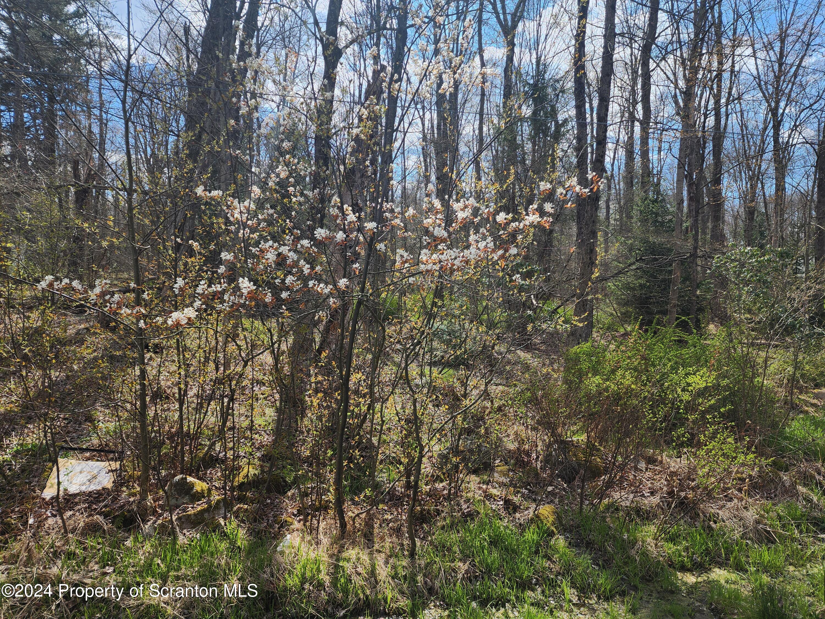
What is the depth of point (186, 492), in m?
3.344
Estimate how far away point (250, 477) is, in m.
3.701
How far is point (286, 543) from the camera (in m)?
2.977
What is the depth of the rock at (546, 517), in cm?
348.4
